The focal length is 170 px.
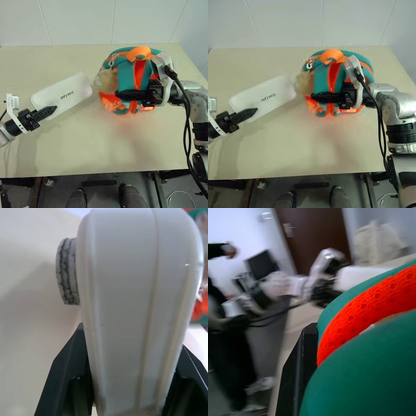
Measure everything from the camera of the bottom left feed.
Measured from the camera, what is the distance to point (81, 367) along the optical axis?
0.060m

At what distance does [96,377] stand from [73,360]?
0.011 meters

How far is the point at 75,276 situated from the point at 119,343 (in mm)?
28

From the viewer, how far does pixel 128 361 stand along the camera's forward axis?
2.20 inches

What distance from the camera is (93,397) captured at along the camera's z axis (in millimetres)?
65

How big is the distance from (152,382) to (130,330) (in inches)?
0.79

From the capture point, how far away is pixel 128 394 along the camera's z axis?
2.34 inches

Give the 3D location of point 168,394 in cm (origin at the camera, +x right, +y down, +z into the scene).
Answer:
(2.3, 3.0, 6.1)

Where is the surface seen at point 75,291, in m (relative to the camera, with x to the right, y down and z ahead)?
(-0.010, -0.007, 0.062)

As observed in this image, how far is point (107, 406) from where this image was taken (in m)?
0.063

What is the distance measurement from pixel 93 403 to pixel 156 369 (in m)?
0.030

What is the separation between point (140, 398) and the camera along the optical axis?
0.061 metres

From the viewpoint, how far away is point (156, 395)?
0.196ft

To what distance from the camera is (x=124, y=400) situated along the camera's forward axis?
61mm

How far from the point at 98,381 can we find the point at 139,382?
1.4 cm

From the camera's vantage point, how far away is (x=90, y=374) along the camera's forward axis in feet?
0.200

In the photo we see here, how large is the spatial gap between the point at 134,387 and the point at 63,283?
45mm

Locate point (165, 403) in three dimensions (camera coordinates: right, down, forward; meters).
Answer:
(0.023, 0.034, 0.062)
